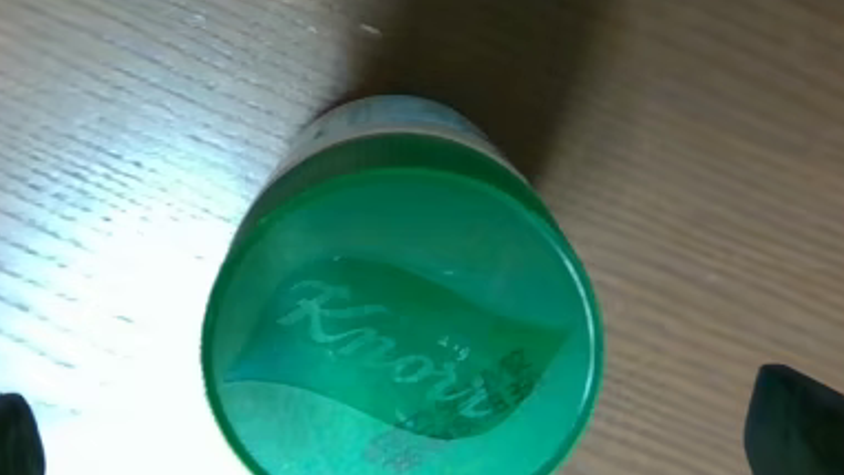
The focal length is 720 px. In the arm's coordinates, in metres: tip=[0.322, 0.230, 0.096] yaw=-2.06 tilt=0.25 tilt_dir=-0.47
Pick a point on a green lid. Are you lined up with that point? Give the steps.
Green lid: at (405, 341)
Where the gripper would land: (375, 376)
Gap right in the picture: about 0.005 m
Gap up in the picture: about 0.006 m
Picture right, in the arm's axes = (cos(yaw), sin(yaw)) = (cos(-2.06), sin(-2.06)) = (-0.470, -0.883)
Picture up, in the arm's axes = (-sin(yaw), cos(yaw)) = (0.883, -0.470)
Move = gap right * picture right + gap up * picture up = 0.005 * (-0.470, -0.883) + 0.006 * (0.883, -0.470) = (0.003, -0.007) m
Goal = tip + move = (0.322, 0.230) + (0.003, -0.007) = (0.325, 0.223) m
Length of the move = sqrt(0.003^2 + (-0.007)^2) = 0.008 m
Lined up (within 0.02 m)? 0.008 < 0.02, so yes
